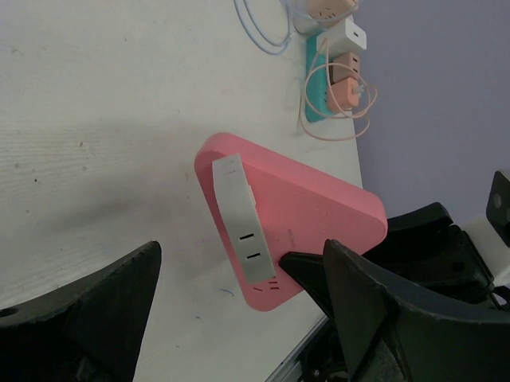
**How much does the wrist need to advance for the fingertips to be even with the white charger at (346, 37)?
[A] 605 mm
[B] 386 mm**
B

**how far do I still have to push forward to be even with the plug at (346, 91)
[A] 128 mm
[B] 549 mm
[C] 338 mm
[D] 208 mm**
C

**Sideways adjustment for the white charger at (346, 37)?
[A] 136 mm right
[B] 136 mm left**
A

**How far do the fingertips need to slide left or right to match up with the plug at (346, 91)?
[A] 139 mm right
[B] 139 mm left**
A

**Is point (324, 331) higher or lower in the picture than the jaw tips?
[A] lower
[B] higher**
A

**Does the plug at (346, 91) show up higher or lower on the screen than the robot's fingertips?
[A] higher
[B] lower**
A

